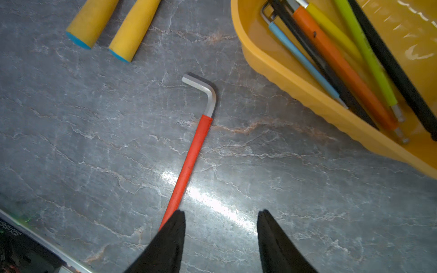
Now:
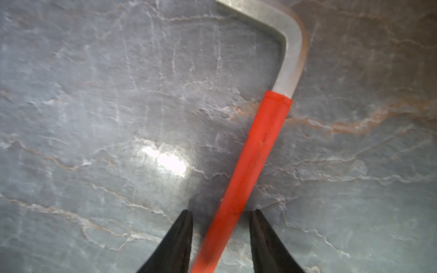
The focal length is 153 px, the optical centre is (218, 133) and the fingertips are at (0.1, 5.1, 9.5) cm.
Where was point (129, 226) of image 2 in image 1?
[141, 180]
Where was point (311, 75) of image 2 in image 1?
[223, 108]
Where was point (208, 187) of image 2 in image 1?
[180, 158]
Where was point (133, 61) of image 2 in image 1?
[151, 102]
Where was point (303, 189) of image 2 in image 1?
[223, 160]
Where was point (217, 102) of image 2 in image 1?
[184, 119]
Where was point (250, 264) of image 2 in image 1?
[200, 203]
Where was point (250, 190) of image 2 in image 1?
[196, 157]
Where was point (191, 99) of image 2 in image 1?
[174, 117]
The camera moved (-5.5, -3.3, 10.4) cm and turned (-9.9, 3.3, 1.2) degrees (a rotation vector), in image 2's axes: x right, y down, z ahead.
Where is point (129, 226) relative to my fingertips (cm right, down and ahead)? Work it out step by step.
Same point in image 1: (141, 180)
Lens distortion: small
With the camera's turn undone = (141, 180) rotated by (9.9, -3.3, -1.2) degrees = (134, 155)
Parallax in y = 155 - 226 = -71 px
Pixels from centre = 155 - 133 = 22 px
Depth = (focal length * move down - pixels from centre * move ahead) / parallax = (153 * (-3.3) - 22 * 10.4) / (-71) = (-504.9 - 228.8) / (-71) = -733.7 / (-71) = 10.3 cm
Right of the camera: about -6.0 cm
Down from the camera: about 5.9 cm
Offset = (right, down, depth) - fingertips = (-6.0, 5.9, 10.3) - (0.1, 5.1, 9.5) = (-6.1, 0.8, 0.8) cm
Would closing now pinch that exact spot? no
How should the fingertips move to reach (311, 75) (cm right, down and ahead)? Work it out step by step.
Same point in image 1: (223, 108)
Lens distortion: small
With the camera's turn undone = (223, 108) rotated by (9.9, -3.3, -1.2) degrees = (213, 80)
Parallax in x = 213 - 311 = -98 px
Pixels from centre = 213 - 218 = -5 px
Depth = (focal length * move right - pixels from centre * move ahead) / parallax = (153 * (-5.5) - (-5) * 10.4) / (-98) = (-841.5 - (-52)) / (-98) = -789.5 / (-98) = 8.1 cm
Right of the camera: about 4.9 cm
Down from the camera: about -2.8 cm
Offset = (right, down, depth) - fingertips = (4.9, -2.8, 8.1) - (0.1, 5.1, 9.5) = (4.8, -7.9, -1.4) cm
Would closing now pinch that exact spot? no
